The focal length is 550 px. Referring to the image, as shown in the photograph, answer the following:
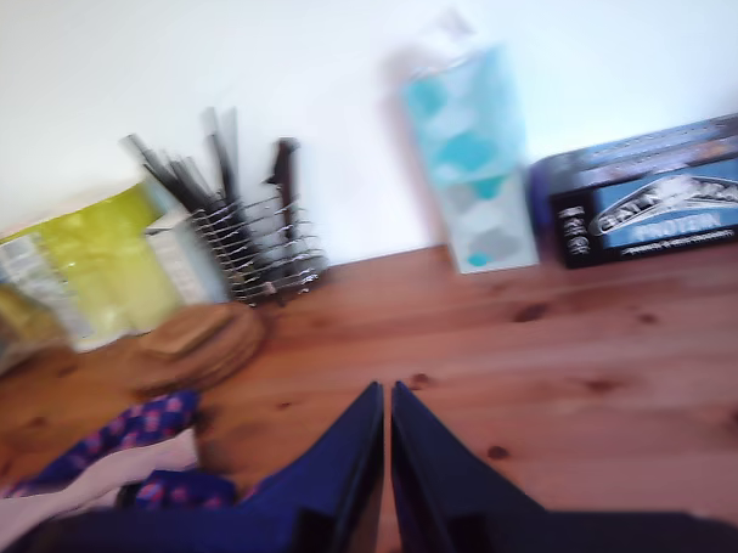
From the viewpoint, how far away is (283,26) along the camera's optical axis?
705mm

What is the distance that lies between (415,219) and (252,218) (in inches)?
9.44

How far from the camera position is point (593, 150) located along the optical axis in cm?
66.9

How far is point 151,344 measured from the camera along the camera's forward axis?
0.701 meters

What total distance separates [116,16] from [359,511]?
83.3cm

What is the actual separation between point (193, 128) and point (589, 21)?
53.8 centimetres

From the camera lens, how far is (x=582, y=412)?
429 mm

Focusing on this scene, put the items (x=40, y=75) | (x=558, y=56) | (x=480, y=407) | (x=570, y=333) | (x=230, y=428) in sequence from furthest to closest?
1. (x=40, y=75)
2. (x=558, y=56)
3. (x=230, y=428)
4. (x=570, y=333)
5. (x=480, y=407)

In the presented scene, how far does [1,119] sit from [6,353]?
37.2 centimetres

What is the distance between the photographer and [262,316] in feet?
2.568

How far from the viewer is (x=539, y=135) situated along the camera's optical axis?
0.699m

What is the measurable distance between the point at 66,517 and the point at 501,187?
52.3 centimetres

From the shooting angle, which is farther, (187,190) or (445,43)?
(187,190)

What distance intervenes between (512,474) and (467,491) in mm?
348

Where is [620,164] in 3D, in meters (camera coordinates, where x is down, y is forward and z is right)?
(-0.121, 0.598, 0.273)

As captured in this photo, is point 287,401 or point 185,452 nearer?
point 185,452

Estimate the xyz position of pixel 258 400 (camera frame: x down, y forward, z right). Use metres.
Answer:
(0.134, 0.597, -0.120)

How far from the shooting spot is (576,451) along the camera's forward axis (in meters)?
0.397

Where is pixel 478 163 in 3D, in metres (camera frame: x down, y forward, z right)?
(-0.125, 0.610, 0.121)

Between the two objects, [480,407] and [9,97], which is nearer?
[480,407]

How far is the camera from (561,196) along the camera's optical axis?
586mm

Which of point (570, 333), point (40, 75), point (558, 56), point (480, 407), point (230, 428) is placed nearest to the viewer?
point (480, 407)

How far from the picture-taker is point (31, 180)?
92.3cm
